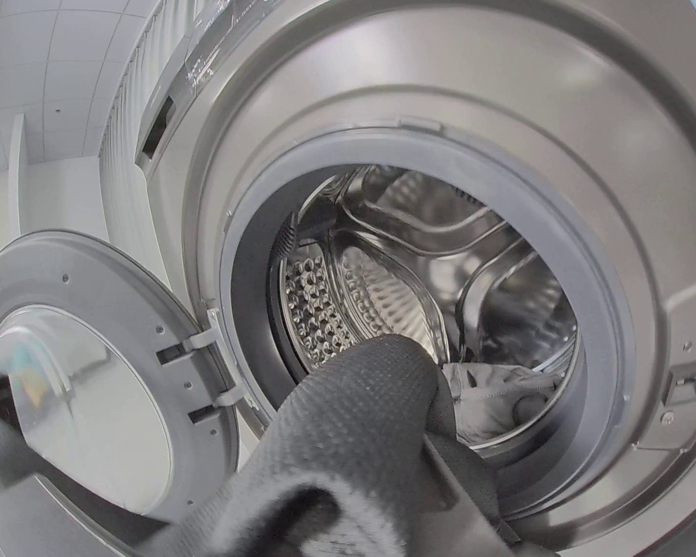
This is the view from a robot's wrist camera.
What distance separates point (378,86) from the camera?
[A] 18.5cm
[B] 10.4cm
B
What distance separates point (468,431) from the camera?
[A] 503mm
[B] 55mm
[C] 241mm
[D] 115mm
C
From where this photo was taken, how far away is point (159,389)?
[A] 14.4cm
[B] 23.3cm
B
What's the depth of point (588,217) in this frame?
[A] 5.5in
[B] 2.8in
B
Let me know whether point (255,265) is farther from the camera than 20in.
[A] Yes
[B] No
B
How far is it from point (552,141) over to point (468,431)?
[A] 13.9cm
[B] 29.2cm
B
